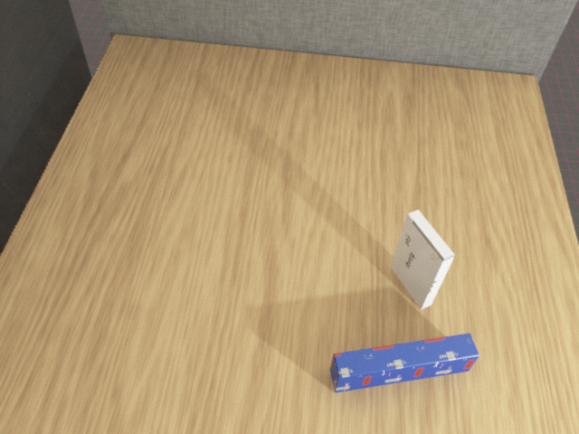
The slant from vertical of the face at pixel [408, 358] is 90°.
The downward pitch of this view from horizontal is 52°.
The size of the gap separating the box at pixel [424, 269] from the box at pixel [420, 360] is 5.0 centimetres.
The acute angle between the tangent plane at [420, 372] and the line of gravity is 0°.
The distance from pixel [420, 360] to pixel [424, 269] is 9.1 centimetres.
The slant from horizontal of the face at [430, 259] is 90°.
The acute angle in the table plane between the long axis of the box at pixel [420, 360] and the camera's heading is 77°.
